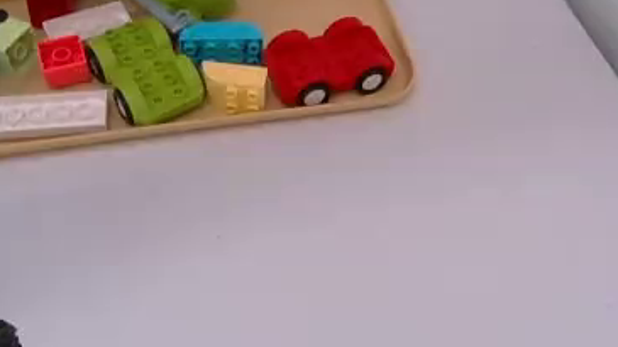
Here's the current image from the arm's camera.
**From this photo, how wide is the yellow block located at column 236, row 87?**
A grasp on the yellow block located at column 236, row 87 requires a jaw opening of about 43mm.

**What's the depth to the yellow block located at column 236, row 87?**
In this image, the depth of the yellow block located at column 236, row 87 is roughly 478mm.

